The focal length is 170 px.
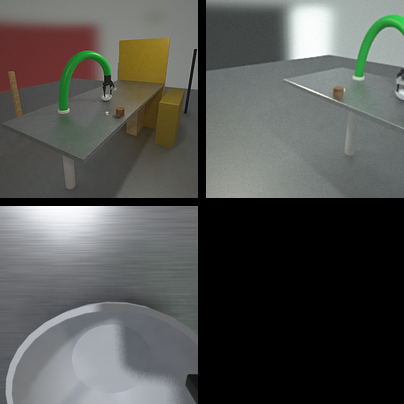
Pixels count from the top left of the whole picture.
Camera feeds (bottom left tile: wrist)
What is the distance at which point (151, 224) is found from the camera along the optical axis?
0.319ft

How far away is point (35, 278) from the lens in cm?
11.0

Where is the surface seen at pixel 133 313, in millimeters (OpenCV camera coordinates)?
(18, 4, 91)

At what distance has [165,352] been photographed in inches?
4.22

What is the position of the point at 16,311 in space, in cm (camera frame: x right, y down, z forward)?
(-5.5, 0.4, 11.8)

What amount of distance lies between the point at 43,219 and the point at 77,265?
0.101 ft

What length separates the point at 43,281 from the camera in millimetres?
111

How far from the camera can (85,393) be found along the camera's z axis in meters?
0.125

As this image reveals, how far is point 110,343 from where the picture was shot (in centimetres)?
11.6

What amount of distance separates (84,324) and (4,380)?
8.4 cm

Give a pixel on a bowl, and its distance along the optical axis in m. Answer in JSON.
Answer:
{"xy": [109, 363], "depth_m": 0.121}

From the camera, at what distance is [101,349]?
0.387 feet

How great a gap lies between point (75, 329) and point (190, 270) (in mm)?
79

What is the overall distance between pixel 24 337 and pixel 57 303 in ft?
0.117

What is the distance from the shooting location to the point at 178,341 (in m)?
0.092
